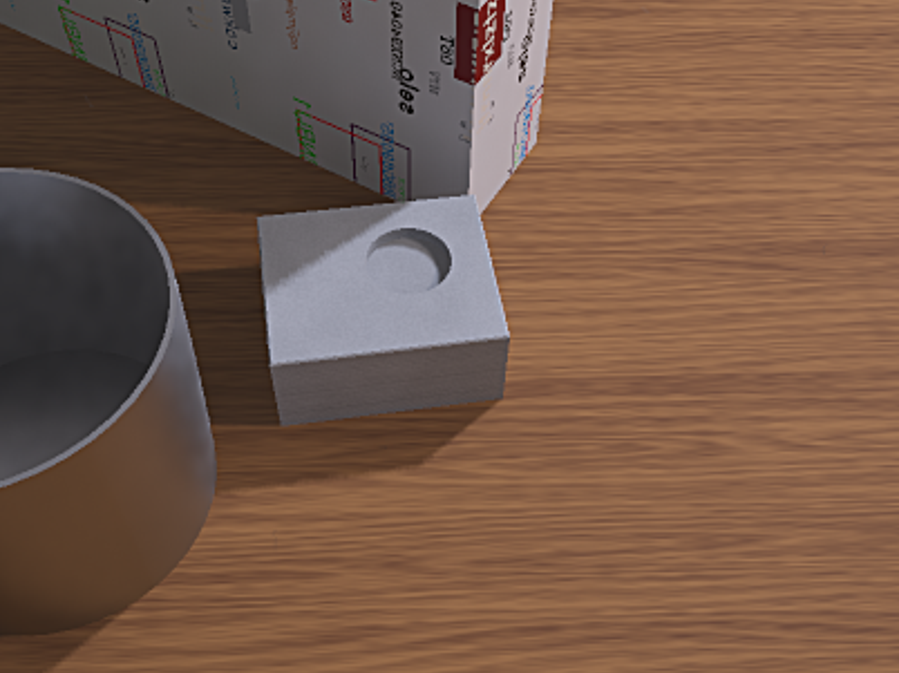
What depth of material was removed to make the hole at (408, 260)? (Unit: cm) 0.4 cm
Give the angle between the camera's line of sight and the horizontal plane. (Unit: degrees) 53°
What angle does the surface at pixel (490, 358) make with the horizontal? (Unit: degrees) 90°
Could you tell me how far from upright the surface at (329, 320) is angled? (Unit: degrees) 90°
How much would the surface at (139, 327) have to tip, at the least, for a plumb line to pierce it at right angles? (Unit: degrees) 88°
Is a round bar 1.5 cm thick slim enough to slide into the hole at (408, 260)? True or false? True
